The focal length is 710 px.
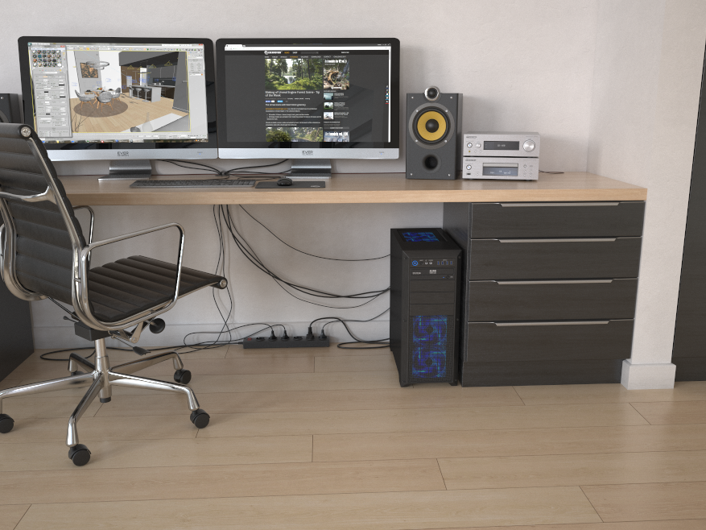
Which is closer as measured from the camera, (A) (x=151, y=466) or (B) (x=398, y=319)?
(A) (x=151, y=466)

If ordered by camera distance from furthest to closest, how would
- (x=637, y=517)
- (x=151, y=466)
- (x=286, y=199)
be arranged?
(x=286, y=199) > (x=151, y=466) > (x=637, y=517)

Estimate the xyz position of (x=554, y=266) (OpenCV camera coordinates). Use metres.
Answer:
(0.72, 0.00, 2.54)

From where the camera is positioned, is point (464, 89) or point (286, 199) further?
point (464, 89)

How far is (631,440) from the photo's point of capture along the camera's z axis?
7.37ft

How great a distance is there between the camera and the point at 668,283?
8.43 ft

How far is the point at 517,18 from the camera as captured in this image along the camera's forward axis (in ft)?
9.57

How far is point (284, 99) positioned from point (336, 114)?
0.70 ft

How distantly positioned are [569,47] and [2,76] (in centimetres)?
230

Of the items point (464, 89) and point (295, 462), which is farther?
point (464, 89)

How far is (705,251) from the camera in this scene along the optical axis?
255 centimetres

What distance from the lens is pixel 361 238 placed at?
3094 millimetres

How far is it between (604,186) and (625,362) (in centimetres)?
67

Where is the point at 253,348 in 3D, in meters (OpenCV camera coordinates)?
(-0.43, 0.36, 3.11)

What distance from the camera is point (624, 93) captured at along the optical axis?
2.68 m

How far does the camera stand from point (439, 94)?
2.70m

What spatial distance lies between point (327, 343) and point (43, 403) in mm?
1149

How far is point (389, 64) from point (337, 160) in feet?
1.51

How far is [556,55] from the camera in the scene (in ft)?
9.69

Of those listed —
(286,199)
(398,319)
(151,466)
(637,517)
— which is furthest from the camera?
(398,319)

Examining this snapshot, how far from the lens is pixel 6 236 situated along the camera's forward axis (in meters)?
2.33

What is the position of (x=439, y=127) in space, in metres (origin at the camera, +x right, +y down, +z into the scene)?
(0.33, -0.53, 2.75)

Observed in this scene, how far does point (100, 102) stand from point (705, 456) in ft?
8.03
